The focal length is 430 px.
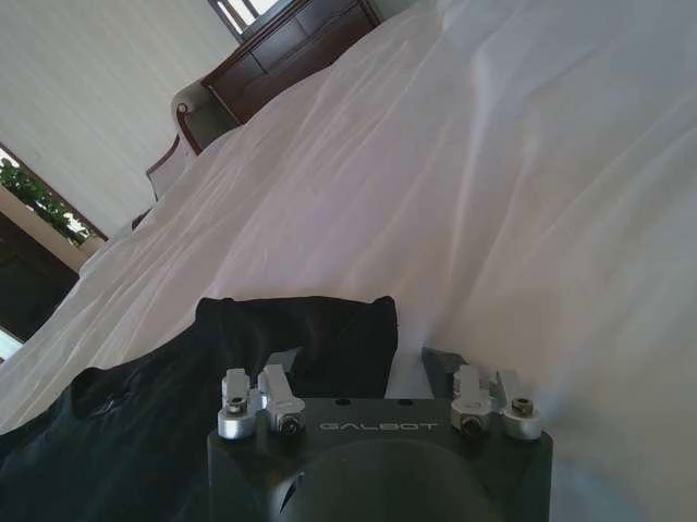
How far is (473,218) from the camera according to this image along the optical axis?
237mm

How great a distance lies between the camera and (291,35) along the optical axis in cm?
257.6

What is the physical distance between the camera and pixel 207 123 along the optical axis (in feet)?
9.50

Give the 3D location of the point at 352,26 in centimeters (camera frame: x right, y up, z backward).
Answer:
(5.3, 142.3, -251.9)

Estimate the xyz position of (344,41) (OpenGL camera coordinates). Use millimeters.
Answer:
(7, 1353, -2562)

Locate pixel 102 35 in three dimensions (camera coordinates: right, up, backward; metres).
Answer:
(-1.783, 1.707, -3.125)

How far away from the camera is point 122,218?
407.4cm

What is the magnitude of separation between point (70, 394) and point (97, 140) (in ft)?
12.97

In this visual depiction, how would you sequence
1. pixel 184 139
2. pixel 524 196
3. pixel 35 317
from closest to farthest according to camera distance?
pixel 524 196 < pixel 184 139 < pixel 35 317

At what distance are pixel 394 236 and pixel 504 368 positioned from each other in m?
0.13

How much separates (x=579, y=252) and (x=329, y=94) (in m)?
0.70

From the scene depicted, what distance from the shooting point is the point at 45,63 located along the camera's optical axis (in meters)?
3.28

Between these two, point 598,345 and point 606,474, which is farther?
point 598,345

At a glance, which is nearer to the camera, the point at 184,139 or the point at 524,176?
the point at 524,176

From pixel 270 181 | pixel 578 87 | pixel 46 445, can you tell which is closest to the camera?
pixel 578 87

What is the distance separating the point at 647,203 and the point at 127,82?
12.786 ft

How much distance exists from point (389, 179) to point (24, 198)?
17.843ft

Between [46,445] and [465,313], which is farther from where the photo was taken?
[46,445]

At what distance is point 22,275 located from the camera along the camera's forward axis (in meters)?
4.24

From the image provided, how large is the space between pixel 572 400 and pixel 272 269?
0.808ft

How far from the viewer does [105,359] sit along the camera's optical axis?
0.43 m

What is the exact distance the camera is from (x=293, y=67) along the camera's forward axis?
2.68 m

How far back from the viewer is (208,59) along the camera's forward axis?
3154 millimetres
